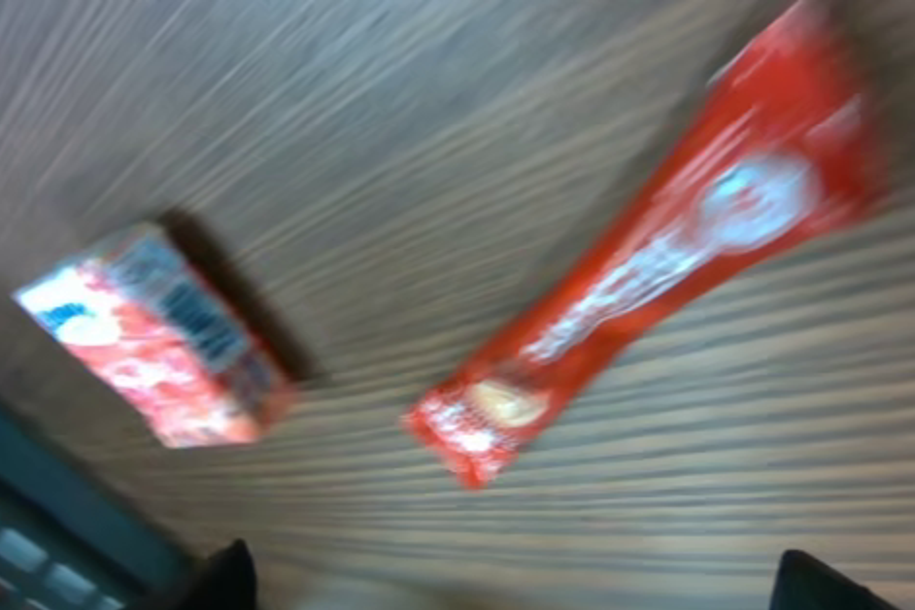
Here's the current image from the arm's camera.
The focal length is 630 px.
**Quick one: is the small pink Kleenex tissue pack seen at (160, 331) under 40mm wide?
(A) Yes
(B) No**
B

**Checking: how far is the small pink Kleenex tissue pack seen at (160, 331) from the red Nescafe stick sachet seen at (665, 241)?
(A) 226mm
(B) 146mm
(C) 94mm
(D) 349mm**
B

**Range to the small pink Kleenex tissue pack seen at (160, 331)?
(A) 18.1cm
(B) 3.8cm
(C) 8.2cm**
A

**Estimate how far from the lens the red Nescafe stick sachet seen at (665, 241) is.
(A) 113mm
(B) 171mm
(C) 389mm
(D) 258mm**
A

